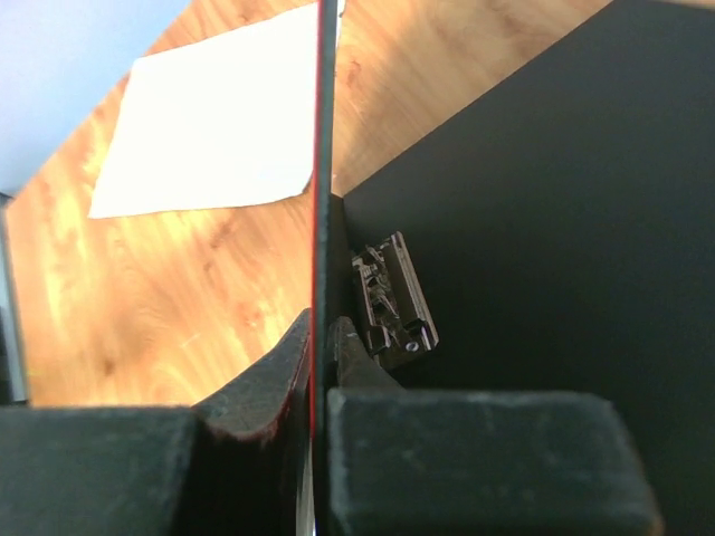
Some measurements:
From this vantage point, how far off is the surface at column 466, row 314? 12 inches
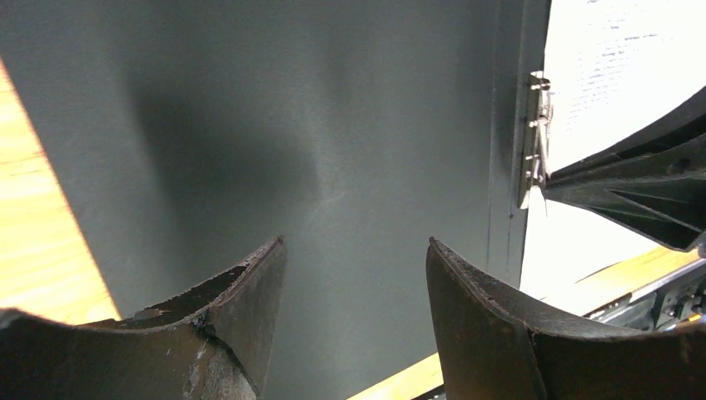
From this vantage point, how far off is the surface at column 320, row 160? 8 inches
